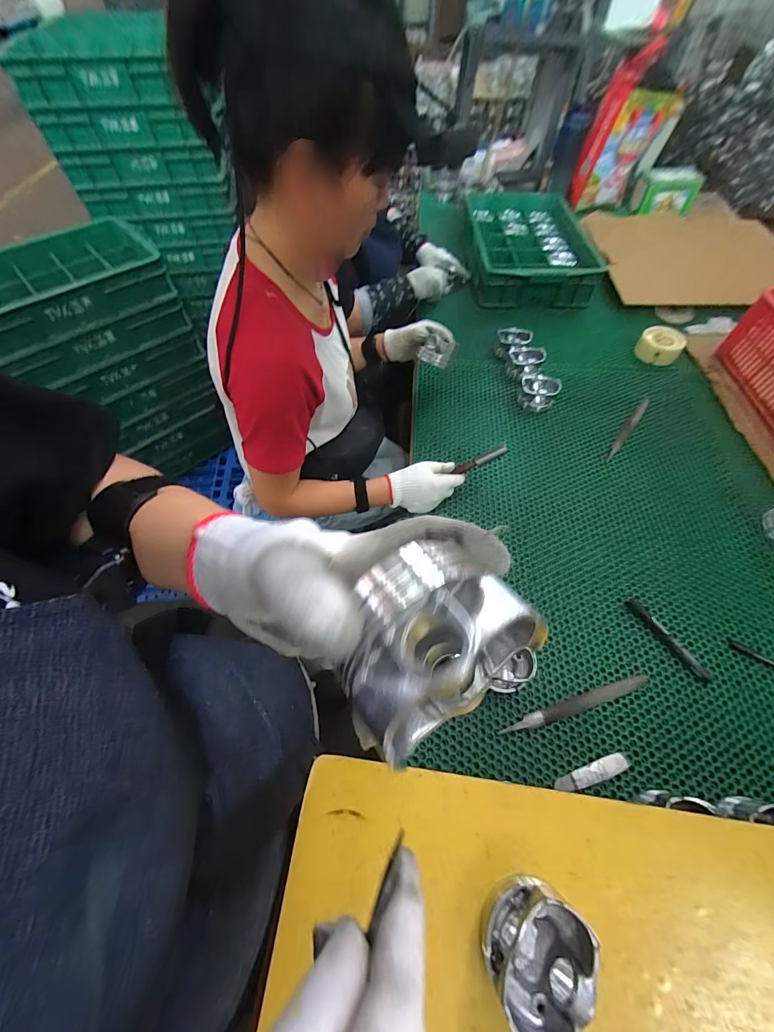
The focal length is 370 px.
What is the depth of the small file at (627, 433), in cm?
81.2
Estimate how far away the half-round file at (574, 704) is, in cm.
54.1
